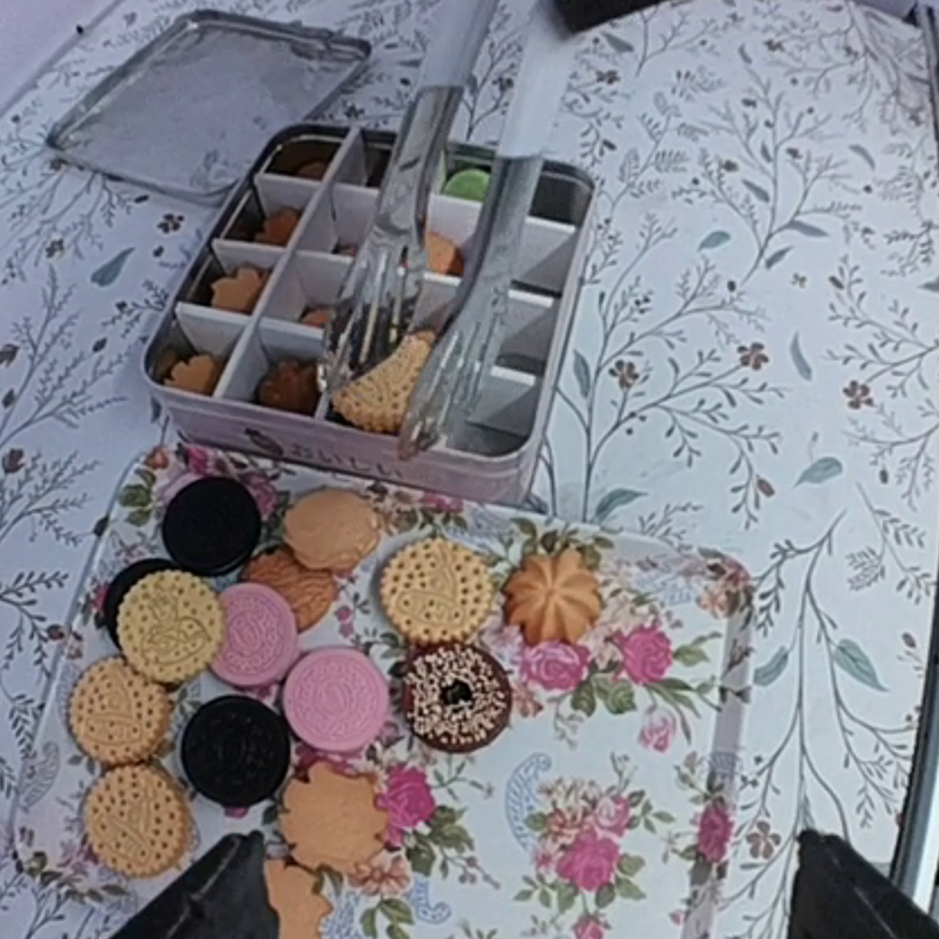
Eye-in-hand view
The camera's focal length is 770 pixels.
Distance from the fingertips to the flowered rectangular tray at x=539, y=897: 22 cm.
